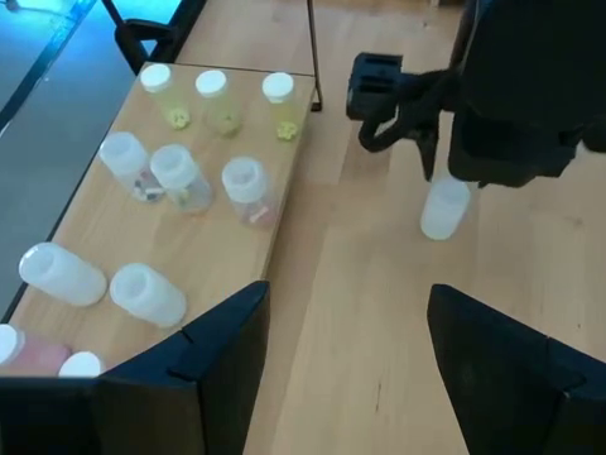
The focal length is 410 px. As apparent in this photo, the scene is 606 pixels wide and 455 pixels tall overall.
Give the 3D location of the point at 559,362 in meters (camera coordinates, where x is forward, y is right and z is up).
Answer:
(0.062, 0.040, -0.021)

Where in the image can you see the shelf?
(274,240)

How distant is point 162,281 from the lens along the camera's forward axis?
293mm

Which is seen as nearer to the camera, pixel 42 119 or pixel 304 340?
pixel 304 340

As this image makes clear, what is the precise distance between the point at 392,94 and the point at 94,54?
6.726 ft

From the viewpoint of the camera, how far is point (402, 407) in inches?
12.75

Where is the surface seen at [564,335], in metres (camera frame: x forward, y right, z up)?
(0.334, 0.221, -0.091)

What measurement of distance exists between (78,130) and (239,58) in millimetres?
1457

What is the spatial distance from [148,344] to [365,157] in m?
0.274

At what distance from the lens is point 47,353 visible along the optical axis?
300 millimetres

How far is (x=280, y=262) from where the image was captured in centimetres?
39.0

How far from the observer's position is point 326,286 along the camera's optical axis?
0.374 metres

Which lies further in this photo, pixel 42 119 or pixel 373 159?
pixel 42 119

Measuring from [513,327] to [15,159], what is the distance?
1.998 meters

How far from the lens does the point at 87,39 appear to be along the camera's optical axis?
6.390ft

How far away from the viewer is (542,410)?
0.196 feet

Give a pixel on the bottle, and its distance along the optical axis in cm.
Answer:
(446,209), 33.8 cm

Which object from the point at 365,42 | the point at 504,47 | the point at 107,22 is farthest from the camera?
the point at 107,22

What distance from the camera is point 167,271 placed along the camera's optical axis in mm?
347
